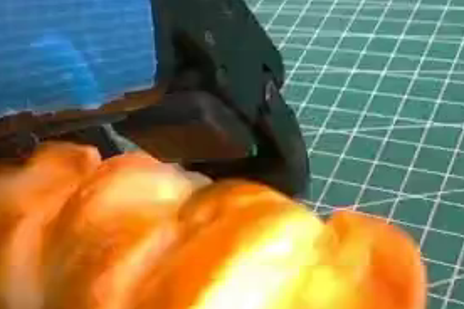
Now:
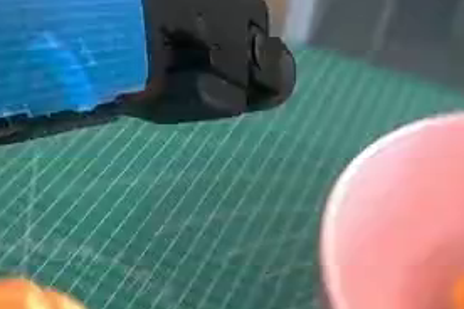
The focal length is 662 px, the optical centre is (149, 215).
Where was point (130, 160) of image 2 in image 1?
hidden
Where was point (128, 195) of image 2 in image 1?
hidden
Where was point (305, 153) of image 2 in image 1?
out of view
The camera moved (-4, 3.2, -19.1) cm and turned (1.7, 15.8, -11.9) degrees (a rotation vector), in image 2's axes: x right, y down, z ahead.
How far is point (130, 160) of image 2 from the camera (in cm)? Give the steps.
Same point in image 1: hidden, so can't triangulate
Estimated depth ≈ 36.9 cm
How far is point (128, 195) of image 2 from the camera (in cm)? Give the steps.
Same point in image 1: hidden, so can't triangulate
Estimated depth ≈ 34.9 cm
